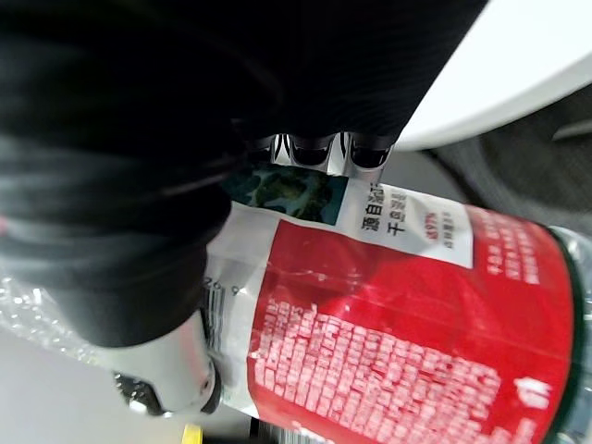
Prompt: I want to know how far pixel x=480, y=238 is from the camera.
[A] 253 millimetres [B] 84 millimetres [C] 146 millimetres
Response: B

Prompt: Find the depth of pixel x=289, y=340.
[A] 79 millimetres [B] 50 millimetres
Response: A

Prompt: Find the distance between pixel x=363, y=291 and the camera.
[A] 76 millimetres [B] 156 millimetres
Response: A

